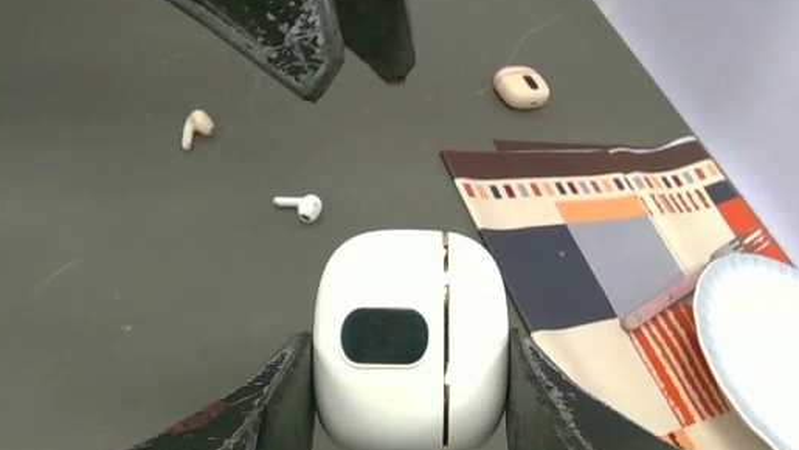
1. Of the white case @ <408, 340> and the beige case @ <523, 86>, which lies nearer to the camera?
I'd say the white case.
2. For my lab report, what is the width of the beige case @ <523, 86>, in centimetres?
Best guess: 5.2 centimetres.
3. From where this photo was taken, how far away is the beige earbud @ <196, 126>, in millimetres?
Close to 418 millimetres.
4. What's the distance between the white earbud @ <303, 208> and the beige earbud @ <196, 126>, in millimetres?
roughly 96 millimetres
